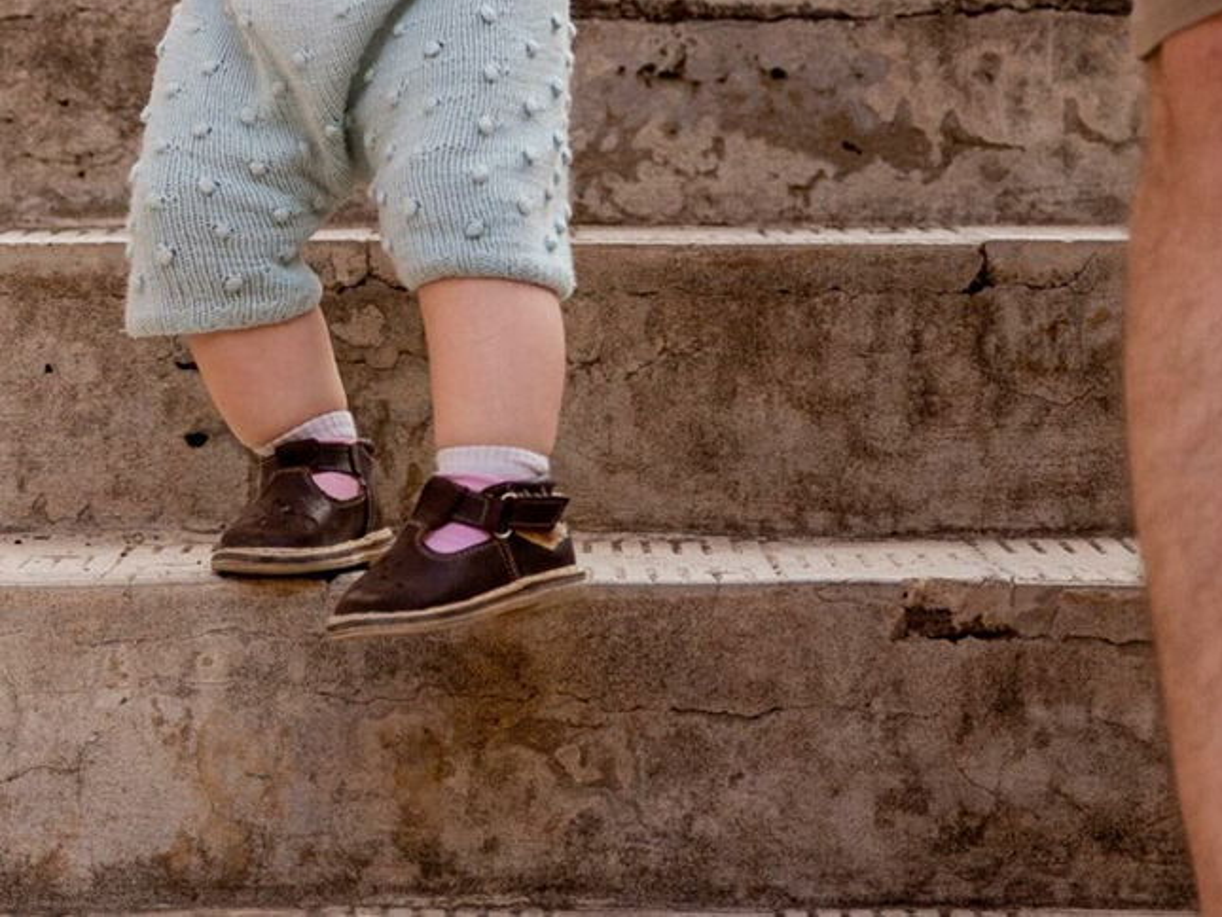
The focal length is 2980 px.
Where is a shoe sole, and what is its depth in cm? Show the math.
Pixel: (463, 611)
Edges: (328, 635), (588, 578)
Apparent size = sqrt((588 - 328)^2 + (635 - 578)^2) = 266 px
True size: about 12.9 cm
Depth = focal length * true size / apparent size = 2980 * 12.9 / 266 = 144.5 cm
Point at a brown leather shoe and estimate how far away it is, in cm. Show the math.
Pixel: (468, 571)
Edges: (326, 626), (563, 516)
Apparent size = sqrt((563 - 326)^2 + (626 - 516)^2) = 261 px
True size: about 12.6 cm
Depth = focal length * true size / apparent size = 2980 * 12.6 / 261 = 143.9 cm
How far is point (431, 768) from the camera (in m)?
1.51
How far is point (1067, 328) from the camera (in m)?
1.66
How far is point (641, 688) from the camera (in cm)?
151.3
